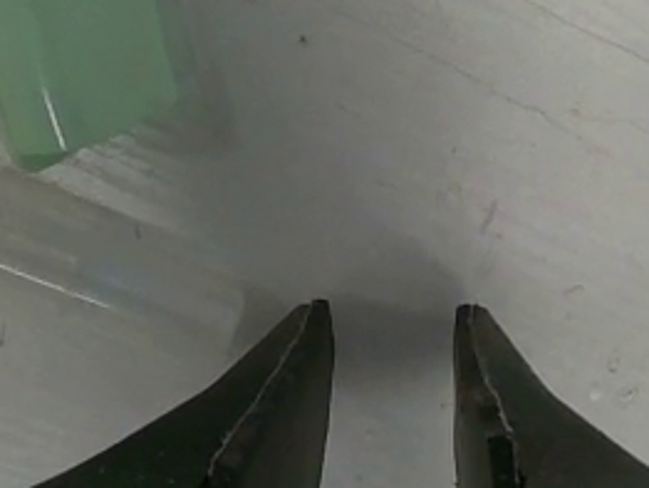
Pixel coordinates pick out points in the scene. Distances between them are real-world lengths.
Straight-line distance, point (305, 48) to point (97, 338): 54 mm.
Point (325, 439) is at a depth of 160 mm.
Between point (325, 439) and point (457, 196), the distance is 46 mm.
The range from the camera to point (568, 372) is 157 mm.
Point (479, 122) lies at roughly 140 mm from the camera.
